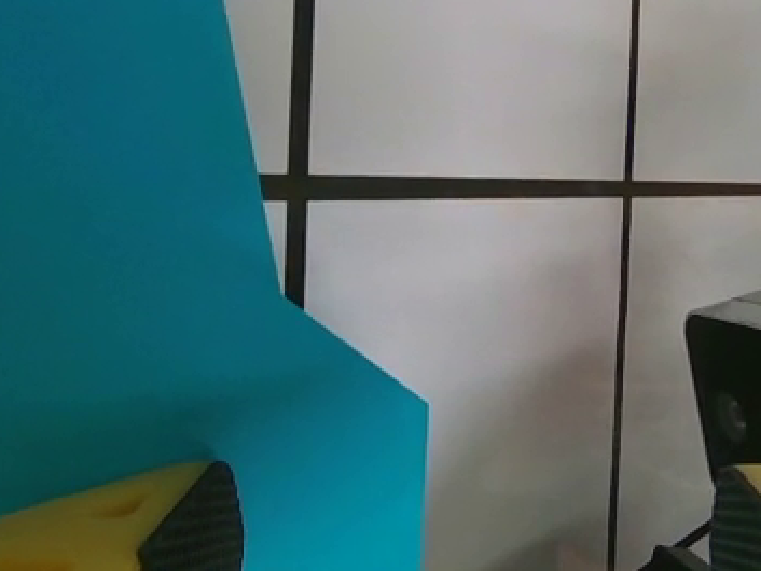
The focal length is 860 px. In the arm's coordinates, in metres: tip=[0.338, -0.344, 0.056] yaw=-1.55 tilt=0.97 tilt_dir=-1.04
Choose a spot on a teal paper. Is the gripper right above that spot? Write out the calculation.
Teal paper: pixel (24, 257)
Where the gripper would land: (272, 437)
Offset right in the image ≈ -0.030 m
Offset up in the image ≈ 0.027 m
Image right, in the arm's axes = (cos(yaw), sin(yaw)) = (cos(-1.55), sin(-1.55)) = (0.021, -1.000)
Image up, in the arm's axes = (-sin(yaw), cos(yaw)) = (1.000, 0.021)
Move = offset right × image right + offset up × image up = -0.030 × (0.021, -1.000) + 0.027 × (1.000, 0.021) = (0.026, 0.031) m
New position = tip + move = (0.338, -0.344) + (0.026, 0.031) = (0.364, -0.313) m
Length of the move = √(0.026² + 0.031²) = 0.040 m
Lined up (within 0.02 m)? 0.040 ≥ 0.02, so no
